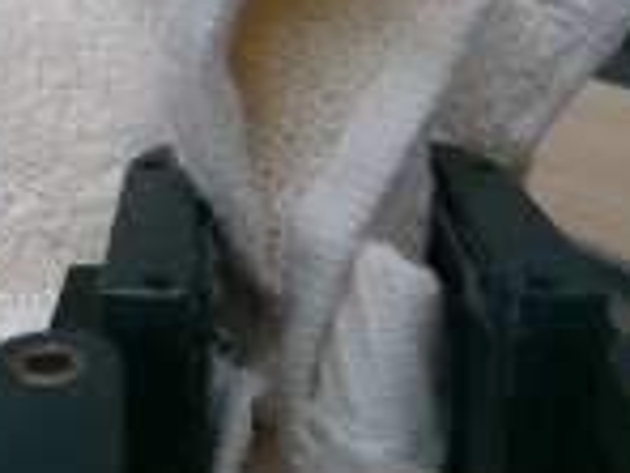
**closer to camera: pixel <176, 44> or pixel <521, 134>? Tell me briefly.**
Pixel <176, 44>.

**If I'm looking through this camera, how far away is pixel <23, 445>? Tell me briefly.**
6.0 cm or so.

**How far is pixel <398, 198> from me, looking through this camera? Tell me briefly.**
Roughly 8.8 cm from the viewpoint.

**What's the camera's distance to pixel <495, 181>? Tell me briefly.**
Around 9.5 cm.

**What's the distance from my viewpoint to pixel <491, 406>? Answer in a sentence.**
The camera is 7.9 cm from pixel <491, 406>.

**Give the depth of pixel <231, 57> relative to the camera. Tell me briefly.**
Estimated at 9.0 cm.

